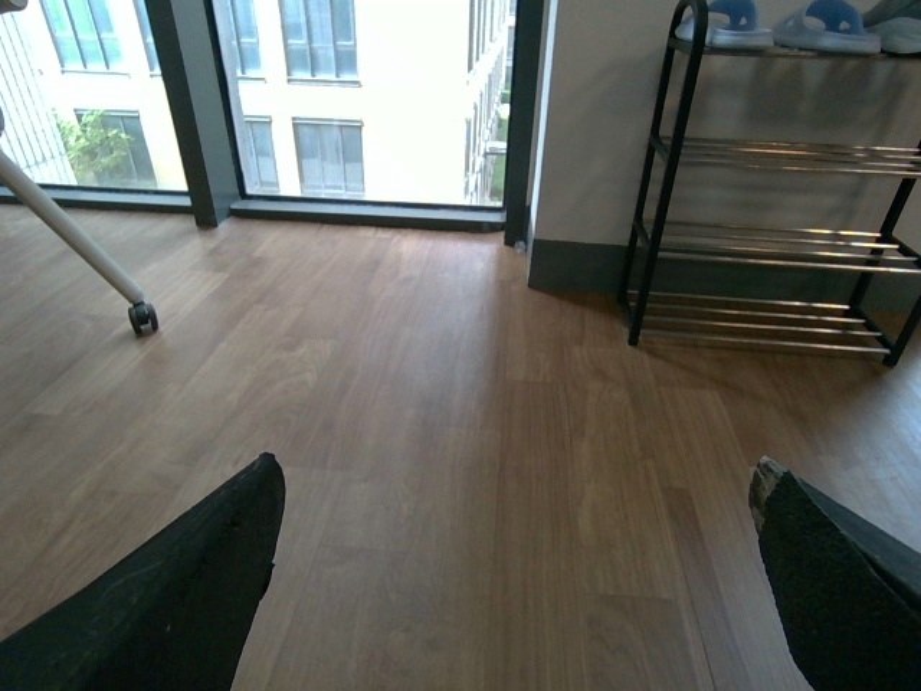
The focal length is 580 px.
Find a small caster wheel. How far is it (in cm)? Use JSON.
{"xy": [141, 313], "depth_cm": 113.9}
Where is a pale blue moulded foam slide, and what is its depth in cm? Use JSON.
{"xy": [826, 25], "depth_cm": 86.8}
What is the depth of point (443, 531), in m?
0.713
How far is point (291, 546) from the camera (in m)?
0.695
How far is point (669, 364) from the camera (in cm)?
101.2
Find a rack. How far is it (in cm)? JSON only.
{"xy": [810, 324], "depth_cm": 114.3}
